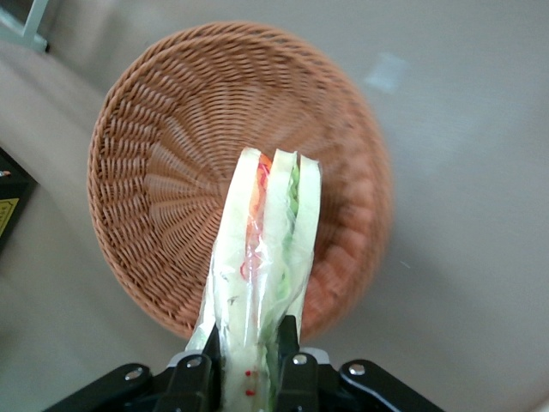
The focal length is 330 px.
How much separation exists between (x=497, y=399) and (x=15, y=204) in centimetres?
58.1

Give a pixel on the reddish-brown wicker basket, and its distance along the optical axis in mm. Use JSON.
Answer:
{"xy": [172, 164], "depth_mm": 354}

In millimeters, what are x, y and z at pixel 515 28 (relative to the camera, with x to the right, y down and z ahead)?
(194, -148, 270)

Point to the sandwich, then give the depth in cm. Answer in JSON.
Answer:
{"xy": [267, 249], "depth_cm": 16.3}

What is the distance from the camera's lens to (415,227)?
31.1 cm

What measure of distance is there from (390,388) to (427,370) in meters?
0.276

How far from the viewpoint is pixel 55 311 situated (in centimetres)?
44.8

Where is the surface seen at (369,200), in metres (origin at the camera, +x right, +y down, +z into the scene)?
(0.074, -0.009, 0.268)

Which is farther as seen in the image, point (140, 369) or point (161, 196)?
point (161, 196)

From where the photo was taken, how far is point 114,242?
34.4 cm

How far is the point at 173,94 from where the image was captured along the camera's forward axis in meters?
0.332

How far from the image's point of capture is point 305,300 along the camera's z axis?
1.013 feet

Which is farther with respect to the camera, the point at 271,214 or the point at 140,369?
the point at 271,214

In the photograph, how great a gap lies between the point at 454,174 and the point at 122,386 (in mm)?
296

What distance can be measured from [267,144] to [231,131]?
41mm

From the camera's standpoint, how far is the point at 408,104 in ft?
0.977

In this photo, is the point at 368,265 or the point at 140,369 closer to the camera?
the point at 140,369

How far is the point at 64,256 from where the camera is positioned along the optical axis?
0.431 metres

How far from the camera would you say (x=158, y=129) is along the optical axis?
0.356 m
